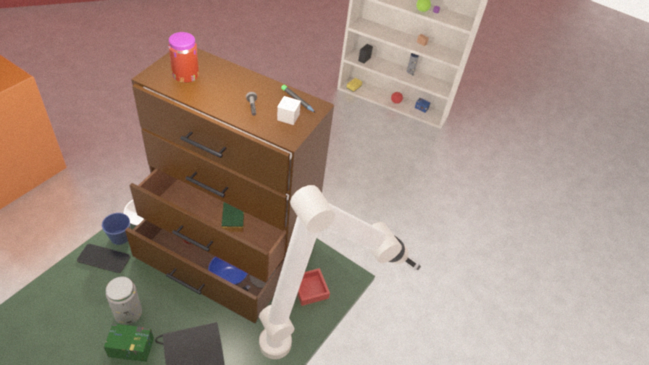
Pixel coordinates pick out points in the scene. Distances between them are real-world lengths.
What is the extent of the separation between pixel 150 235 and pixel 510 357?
1.698 metres

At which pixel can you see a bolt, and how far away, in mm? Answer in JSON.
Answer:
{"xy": [251, 99], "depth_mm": 1395}

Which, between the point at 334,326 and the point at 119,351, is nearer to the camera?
the point at 119,351

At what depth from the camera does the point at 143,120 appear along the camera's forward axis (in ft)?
4.950

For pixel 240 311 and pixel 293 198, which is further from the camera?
pixel 240 311

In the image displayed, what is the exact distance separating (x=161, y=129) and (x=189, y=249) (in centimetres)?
49.8

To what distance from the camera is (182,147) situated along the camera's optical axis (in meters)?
1.513

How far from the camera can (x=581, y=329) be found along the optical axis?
261.3 cm

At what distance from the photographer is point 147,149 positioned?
159.7cm

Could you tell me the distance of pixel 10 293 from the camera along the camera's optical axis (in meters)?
2.455

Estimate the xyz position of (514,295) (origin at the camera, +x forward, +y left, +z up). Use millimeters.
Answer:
(2707, -950, -566)

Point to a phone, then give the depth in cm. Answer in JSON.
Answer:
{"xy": [103, 258], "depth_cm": 177.4}

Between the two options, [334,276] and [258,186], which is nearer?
[258,186]

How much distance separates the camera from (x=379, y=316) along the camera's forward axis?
255.6cm

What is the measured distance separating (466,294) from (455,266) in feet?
0.547

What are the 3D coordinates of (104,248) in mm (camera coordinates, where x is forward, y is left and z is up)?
(1800, 730, -218)

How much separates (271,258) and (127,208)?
0.656 m

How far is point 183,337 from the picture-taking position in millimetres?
1051

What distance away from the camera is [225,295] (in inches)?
64.56

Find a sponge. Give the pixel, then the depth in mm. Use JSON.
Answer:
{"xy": [232, 219], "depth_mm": 1693}

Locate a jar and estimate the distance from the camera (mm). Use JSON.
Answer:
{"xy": [183, 57], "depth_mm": 1381}
